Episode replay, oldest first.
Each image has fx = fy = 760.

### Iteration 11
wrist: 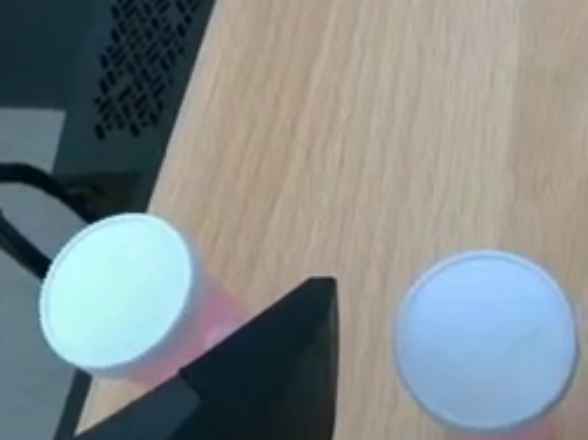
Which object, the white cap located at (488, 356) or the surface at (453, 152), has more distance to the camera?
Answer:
surface at (453, 152)
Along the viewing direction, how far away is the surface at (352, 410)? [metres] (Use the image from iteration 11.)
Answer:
0.165
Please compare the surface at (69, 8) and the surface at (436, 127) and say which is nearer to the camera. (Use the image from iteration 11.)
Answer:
surface at (436, 127)

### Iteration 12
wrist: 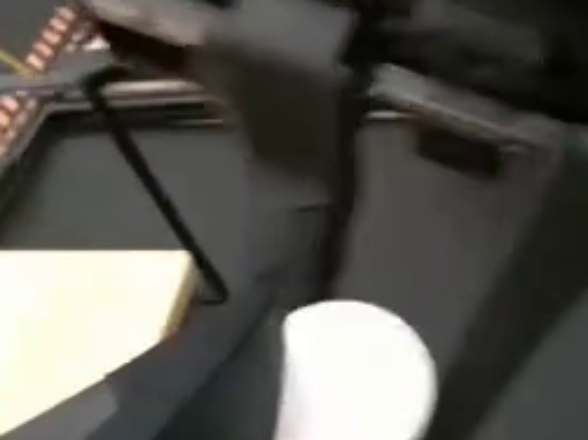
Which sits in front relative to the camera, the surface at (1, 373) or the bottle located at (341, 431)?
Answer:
bottle located at (341, 431)
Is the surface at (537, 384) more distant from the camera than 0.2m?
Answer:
Yes
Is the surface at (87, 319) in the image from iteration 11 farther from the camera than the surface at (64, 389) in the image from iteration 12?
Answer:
No
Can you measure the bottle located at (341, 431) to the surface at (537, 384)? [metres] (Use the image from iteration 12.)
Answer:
0.304
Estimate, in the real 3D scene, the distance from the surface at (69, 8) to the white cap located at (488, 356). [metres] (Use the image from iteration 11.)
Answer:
1.556
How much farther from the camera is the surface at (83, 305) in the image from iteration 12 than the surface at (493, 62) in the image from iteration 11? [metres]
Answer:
0.257
